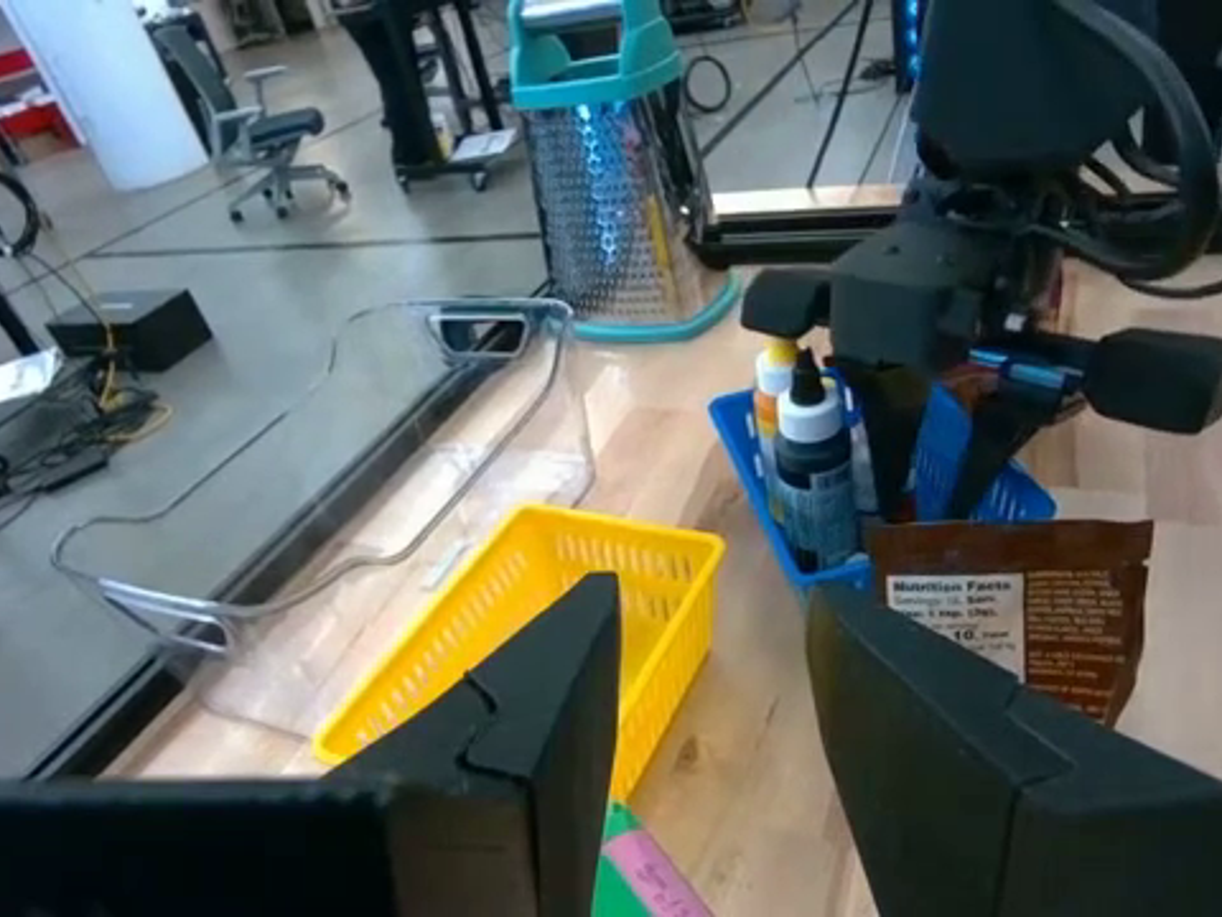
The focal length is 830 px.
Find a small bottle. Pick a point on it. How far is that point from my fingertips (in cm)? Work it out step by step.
Where the fingertips would meet: at (715, 610), depth ≈ 11.0 cm
Small bottle: at (815, 441), depth ≈ 35.6 cm
Forward = object depth - fingertip depth = 35.6 - 11.0 = 24.6 cm
Right of the fingertips ≈ 6.6 cm
Down from the fingertips ≈ -3.0 cm
Distance = √(forward² + right² + down²) = √(24.6² + 6.6² + (-3.0)²) = 25.6 cm
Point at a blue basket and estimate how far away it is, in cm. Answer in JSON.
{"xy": [1019, 500], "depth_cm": 35.2}
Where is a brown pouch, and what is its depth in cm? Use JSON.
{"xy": [1024, 589], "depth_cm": 24.8}
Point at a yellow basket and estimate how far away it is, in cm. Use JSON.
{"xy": [556, 546], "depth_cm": 40.2}
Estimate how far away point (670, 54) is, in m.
0.560
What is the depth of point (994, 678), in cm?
7.5
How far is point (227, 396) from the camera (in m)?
2.613
